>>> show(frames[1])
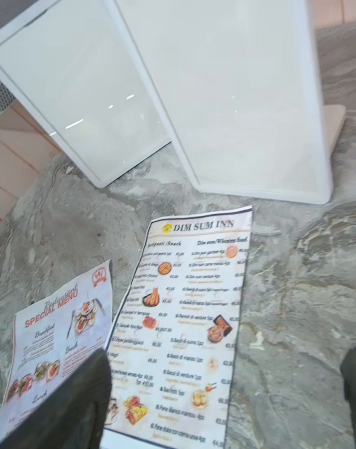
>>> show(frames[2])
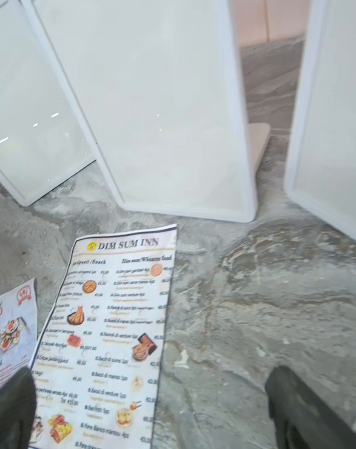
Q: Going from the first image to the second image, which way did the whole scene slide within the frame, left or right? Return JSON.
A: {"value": "left"}
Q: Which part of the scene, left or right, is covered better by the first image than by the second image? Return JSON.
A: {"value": "left"}
